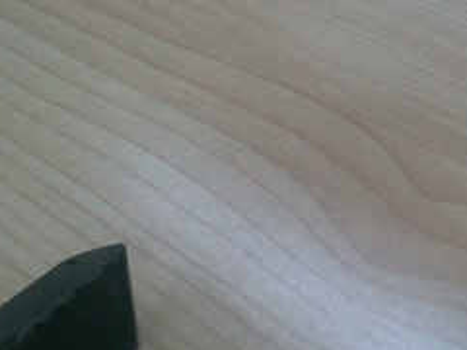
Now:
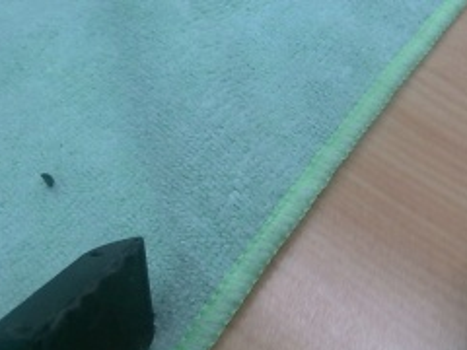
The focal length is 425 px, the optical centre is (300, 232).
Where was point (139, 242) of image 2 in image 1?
on the gripper
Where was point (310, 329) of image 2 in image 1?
[241, 47]
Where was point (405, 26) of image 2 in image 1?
out of view
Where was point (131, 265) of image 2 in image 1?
on the gripper
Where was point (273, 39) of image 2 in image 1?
out of view
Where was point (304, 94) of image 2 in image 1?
out of view
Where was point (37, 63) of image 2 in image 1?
out of view
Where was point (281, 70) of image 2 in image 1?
out of view
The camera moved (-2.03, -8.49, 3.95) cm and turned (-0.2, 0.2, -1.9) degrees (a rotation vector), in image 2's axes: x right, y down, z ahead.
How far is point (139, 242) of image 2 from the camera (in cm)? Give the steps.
Match in image 1: it moves with the camera, so can't triangulate
Depth ≈ 8.2 cm
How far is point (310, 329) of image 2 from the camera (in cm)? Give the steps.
Match in image 1: (241, 47)
Lens distortion: small
Corrected for the turn = (241, 47) rotated by (0.2, -0.2, 1.9) degrees = (246, 43)
Disparity in y = 43 - 329 = -286 px
Pixels from centre = 43 - 232 = -189 px
Depth = (focal length · move down - pixels from centre · move ahead) / disparity = (425 · (-8.49) - (-189) · 3.95) / (-286) = (-3608.25 - (-746.55)) / (-286) = -2861.7 / (-286) = 10.0 cm
